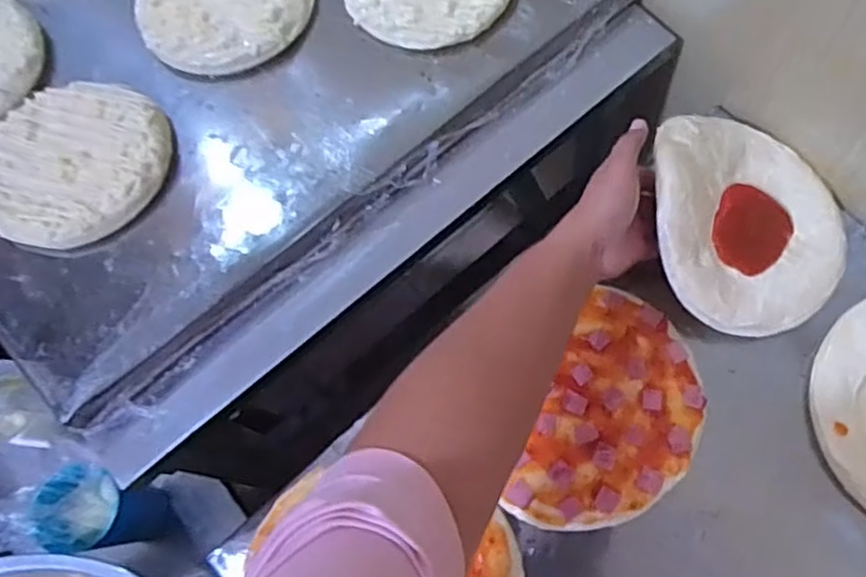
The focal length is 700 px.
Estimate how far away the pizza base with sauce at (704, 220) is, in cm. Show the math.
Endpoints: (741, 122), (741, 337)
True span ≈ 18.0 cm
Span in the image = 337 − 122 = 215 px
Depth = focal length × true span ÷ span in the image = 700 × 18.0 ÷ 215 = 58.6 cm
